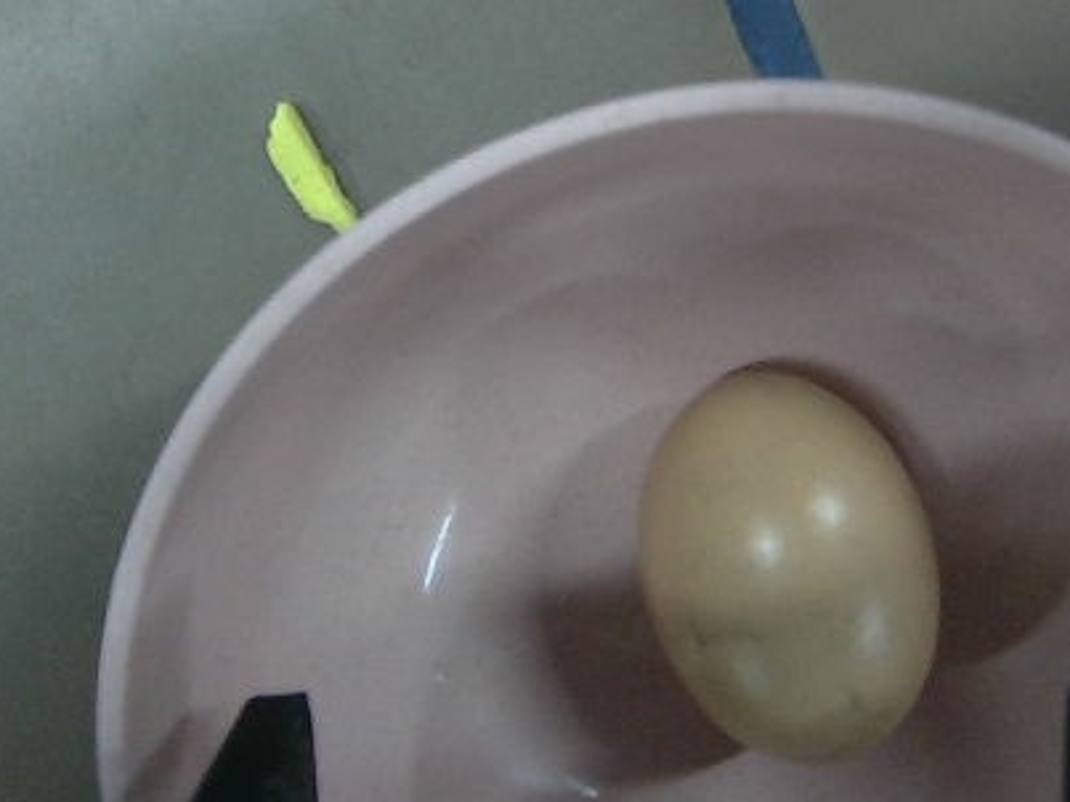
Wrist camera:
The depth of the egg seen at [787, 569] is 0.173 metres.
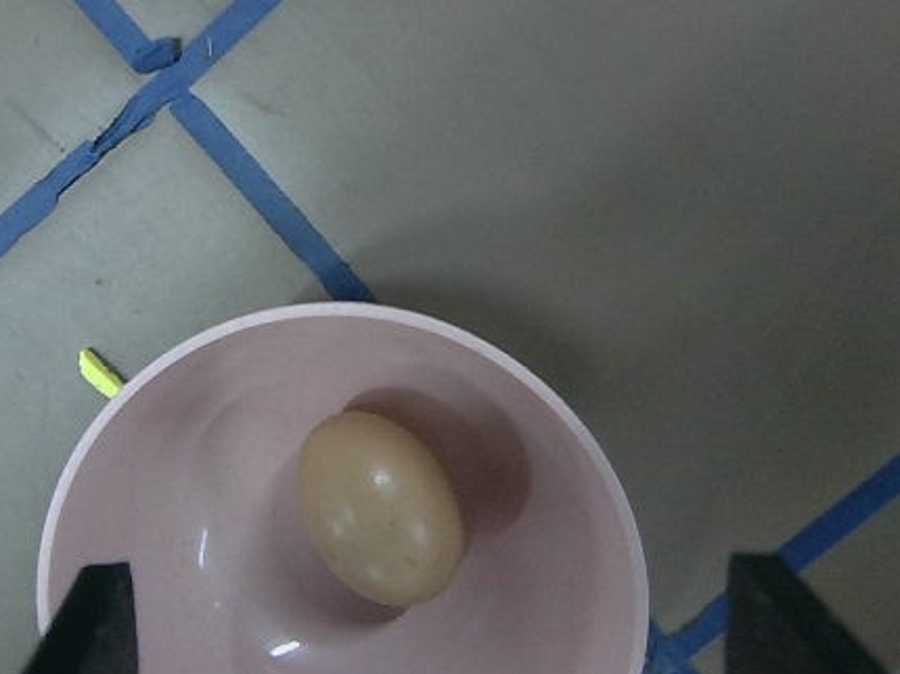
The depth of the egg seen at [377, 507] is 0.254 metres.
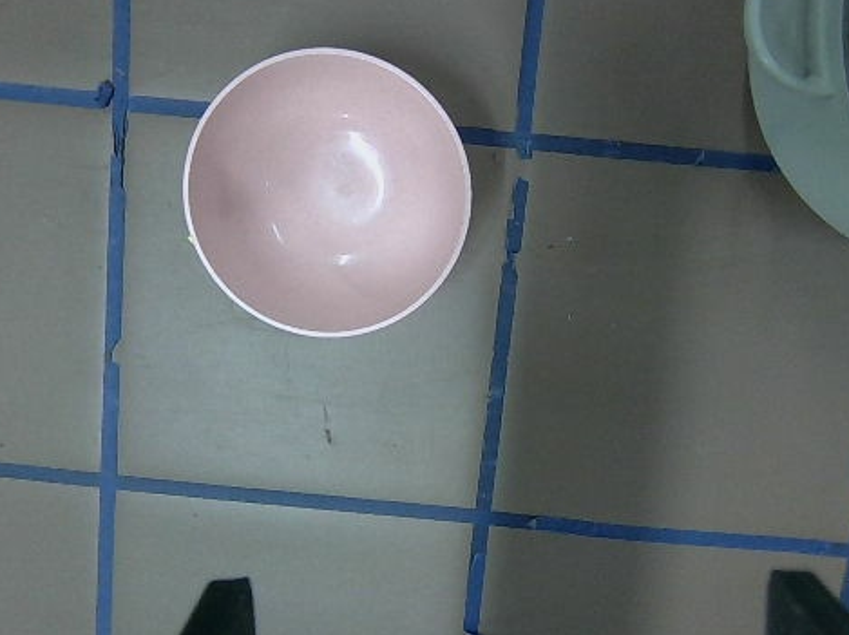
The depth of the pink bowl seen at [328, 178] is 0.492 metres.
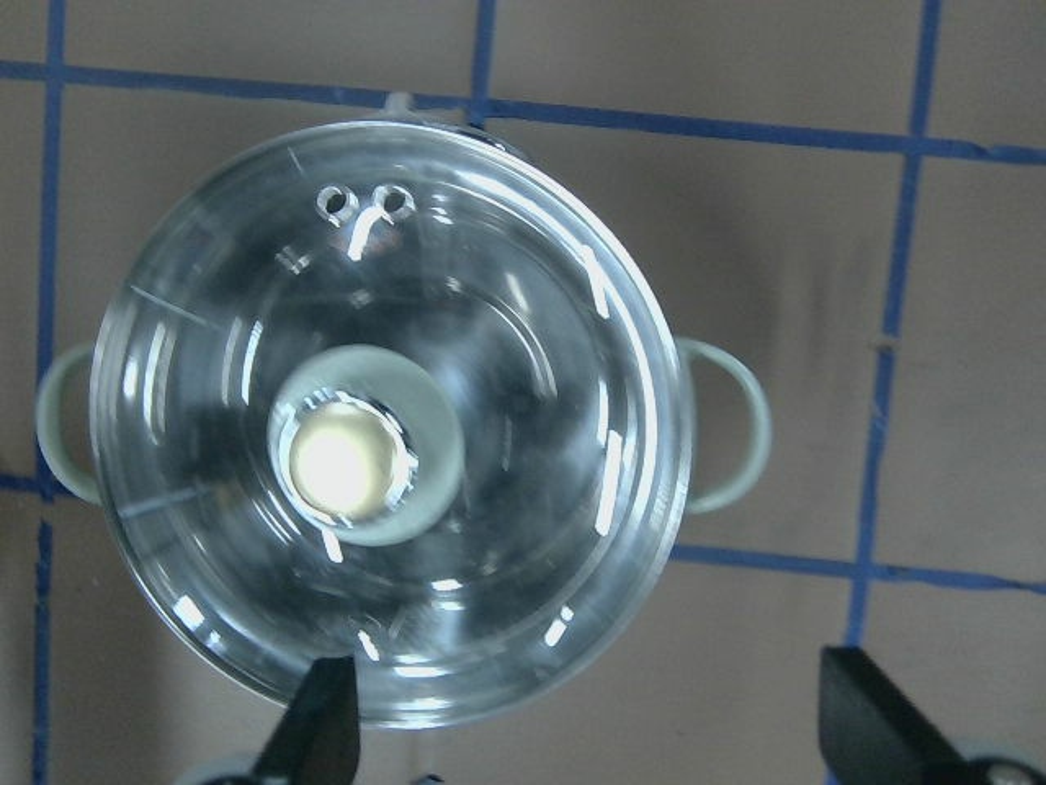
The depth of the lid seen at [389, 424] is 0.249 metres.
